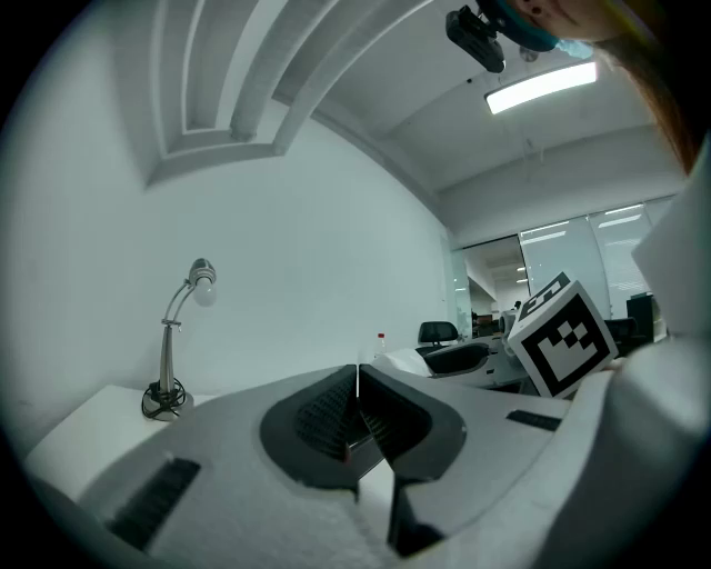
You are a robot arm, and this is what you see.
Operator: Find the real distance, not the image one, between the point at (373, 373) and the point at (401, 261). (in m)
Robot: 1.23
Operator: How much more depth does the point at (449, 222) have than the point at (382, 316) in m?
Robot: 1.48
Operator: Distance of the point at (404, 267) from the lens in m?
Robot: 1.28
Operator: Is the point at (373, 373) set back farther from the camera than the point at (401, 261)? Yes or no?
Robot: No.
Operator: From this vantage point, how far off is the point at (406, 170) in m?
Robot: 1.99
